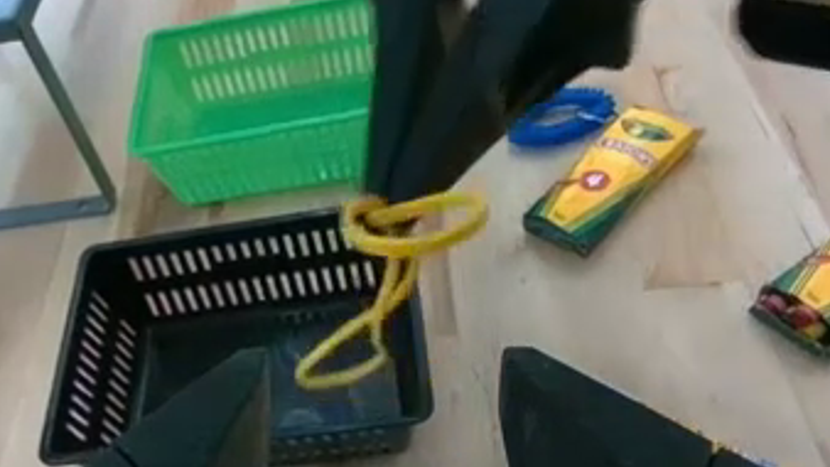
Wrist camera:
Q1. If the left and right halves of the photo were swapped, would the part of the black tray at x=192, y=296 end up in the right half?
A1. Yes.

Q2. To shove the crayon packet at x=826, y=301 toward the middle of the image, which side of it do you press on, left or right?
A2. Right.

